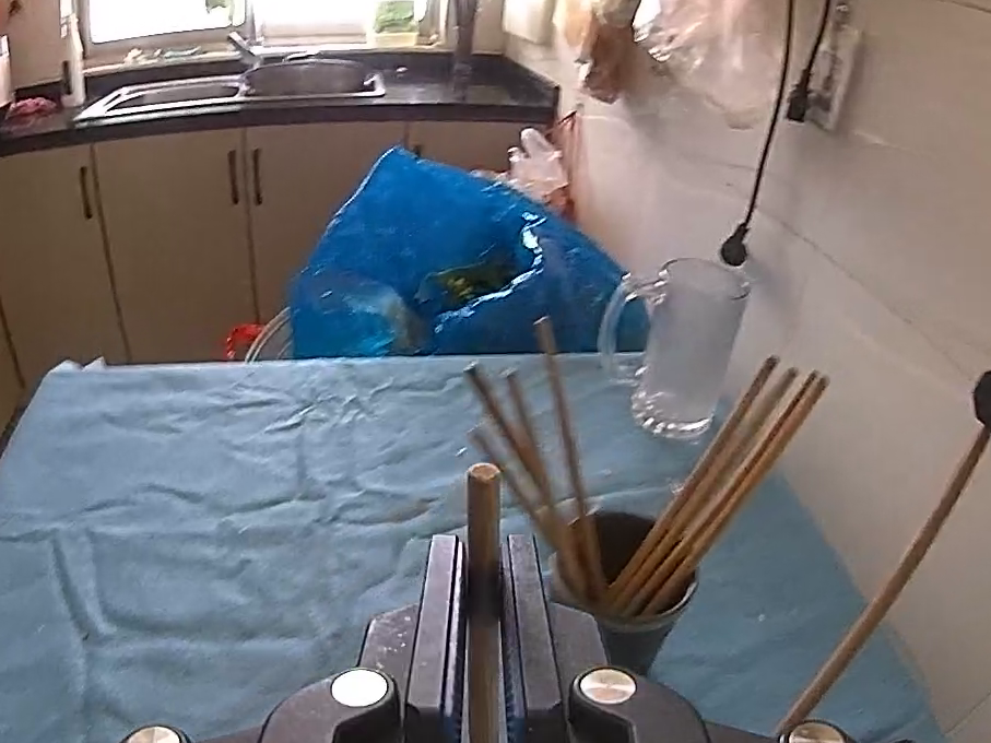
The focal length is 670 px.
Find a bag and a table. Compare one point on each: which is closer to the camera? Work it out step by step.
Bag: at (425, 263), depth ≈ 91.7 cm
Table: at (185, 526), depth ≈ 46.3 cm
Compare the depths: 46.3 < 91.7
Closer to the camera: table
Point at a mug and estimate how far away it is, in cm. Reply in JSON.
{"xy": [682, 351], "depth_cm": 56.8}
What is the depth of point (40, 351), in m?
1.531
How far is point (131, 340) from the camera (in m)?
1.573
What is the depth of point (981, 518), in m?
0.443
